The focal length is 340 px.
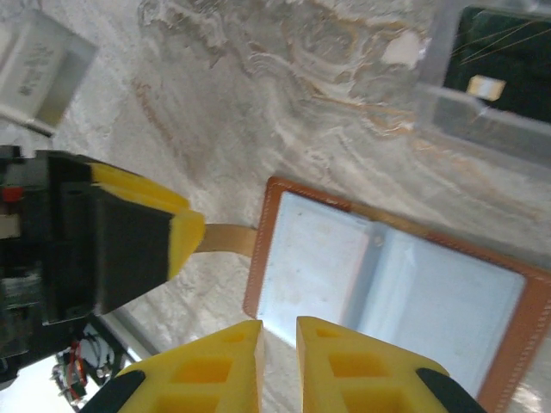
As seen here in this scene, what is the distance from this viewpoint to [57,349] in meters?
0.38

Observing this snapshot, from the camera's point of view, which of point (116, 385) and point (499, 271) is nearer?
point (116, 385)

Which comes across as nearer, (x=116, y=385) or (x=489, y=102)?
(x=116, y=385)

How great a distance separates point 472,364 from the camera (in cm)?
15.7

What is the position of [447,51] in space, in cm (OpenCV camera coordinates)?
(6.7, -6.1, 13.1)

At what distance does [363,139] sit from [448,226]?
6.3 centimetres

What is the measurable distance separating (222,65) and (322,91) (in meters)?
0.08

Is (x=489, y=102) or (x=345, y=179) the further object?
(x=345, y=179)

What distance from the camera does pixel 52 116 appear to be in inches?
5.24

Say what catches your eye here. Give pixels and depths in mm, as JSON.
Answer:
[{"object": "dark card", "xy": [504, 60], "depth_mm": 118}]

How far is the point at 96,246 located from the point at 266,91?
0.14 m

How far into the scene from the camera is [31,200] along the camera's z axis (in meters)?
0.13

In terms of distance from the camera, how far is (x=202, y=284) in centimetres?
27.5

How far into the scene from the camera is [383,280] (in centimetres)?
17.8

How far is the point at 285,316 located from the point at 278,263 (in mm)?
35

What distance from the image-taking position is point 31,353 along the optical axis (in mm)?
357

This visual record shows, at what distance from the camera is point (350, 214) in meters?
0.19

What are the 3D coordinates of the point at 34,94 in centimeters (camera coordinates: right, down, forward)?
(-9.3, -4.3, 12.8)
